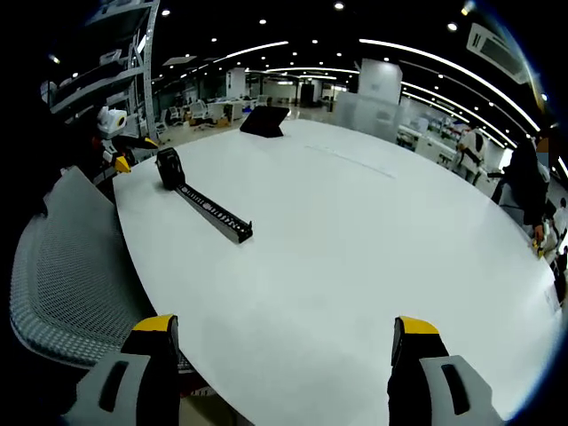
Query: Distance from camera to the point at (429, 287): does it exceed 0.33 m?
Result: No.
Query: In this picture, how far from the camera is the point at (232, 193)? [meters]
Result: 0.32
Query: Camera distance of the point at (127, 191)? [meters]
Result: 0.34
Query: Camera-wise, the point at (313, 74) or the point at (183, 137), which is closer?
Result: point at (183, 137)
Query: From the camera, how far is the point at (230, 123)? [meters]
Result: 3.60
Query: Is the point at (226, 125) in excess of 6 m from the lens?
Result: No.
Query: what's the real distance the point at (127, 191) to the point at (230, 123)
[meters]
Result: 4.00
